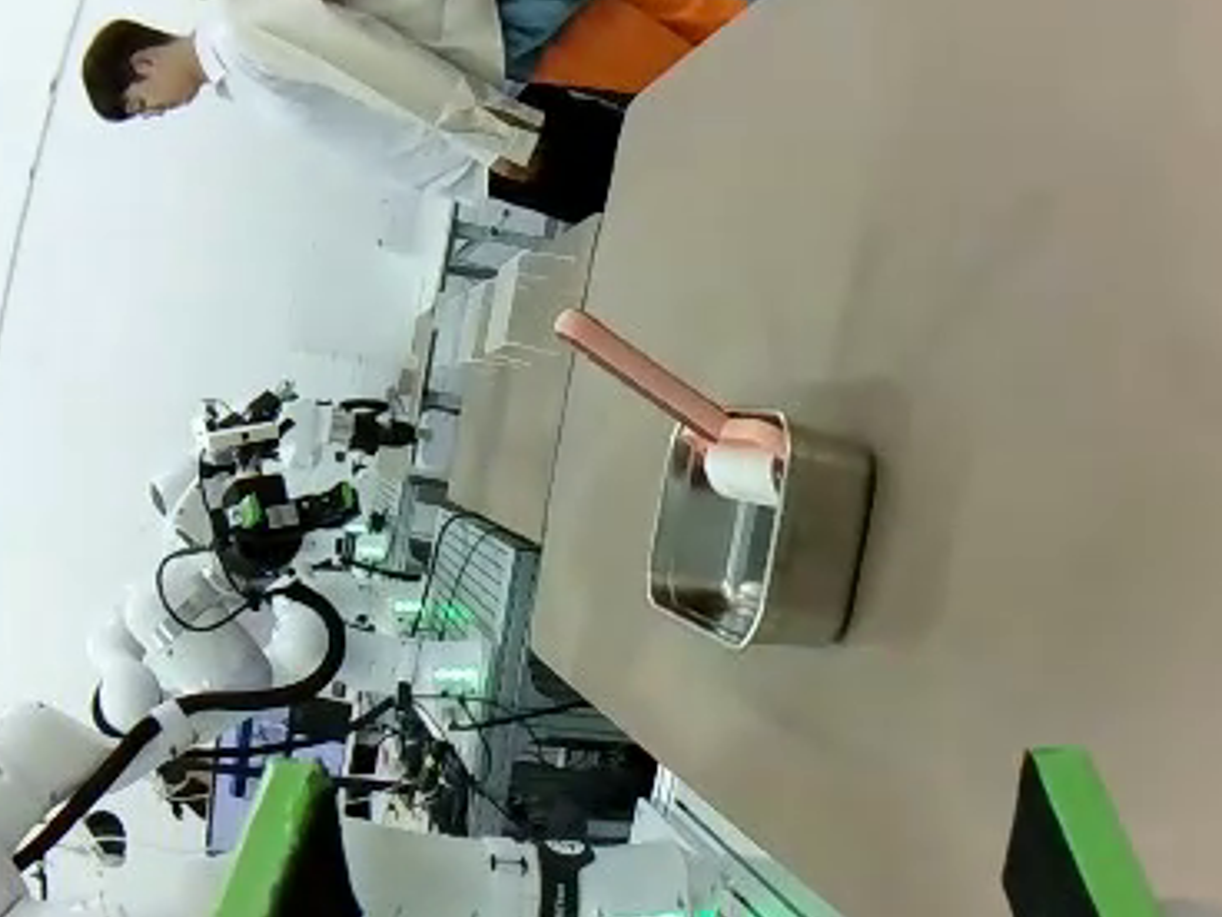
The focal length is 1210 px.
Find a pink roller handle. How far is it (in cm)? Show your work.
Location: (652, 377)
Endpoints: (559, 316), (725, 432)
Size in pixels = √((725 − 559)² + (432 − 316)²) = 203 px
Actual size ≈ 11.1 cm
Distance = focal length × actual size ÷ size in pixels = 1210 × 11.1 ÷ 203 = 66.2 cm
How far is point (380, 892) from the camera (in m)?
0.961
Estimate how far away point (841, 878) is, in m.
0.588
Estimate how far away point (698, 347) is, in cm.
92.9
